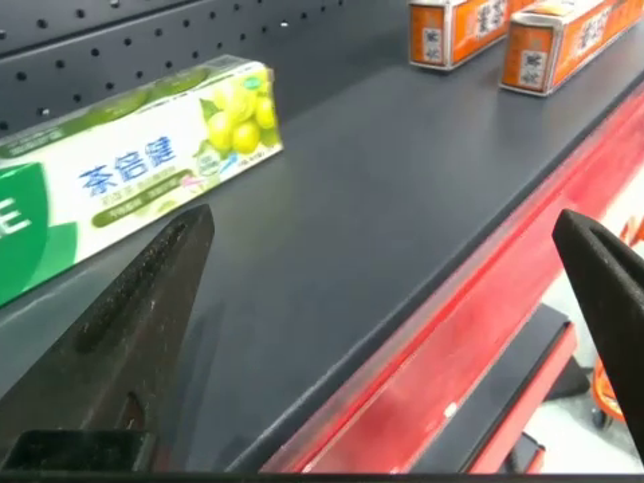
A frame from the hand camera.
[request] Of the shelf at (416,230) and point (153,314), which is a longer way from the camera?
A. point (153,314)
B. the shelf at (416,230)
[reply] B
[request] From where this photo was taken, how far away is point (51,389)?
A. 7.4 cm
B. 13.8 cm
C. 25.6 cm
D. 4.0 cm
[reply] A
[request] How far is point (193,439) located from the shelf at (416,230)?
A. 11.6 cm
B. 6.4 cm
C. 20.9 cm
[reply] A
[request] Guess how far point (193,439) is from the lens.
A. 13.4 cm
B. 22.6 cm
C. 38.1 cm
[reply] A
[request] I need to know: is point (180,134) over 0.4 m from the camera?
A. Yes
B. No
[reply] B
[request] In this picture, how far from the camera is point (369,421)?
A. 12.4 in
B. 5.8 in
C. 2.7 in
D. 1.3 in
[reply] B
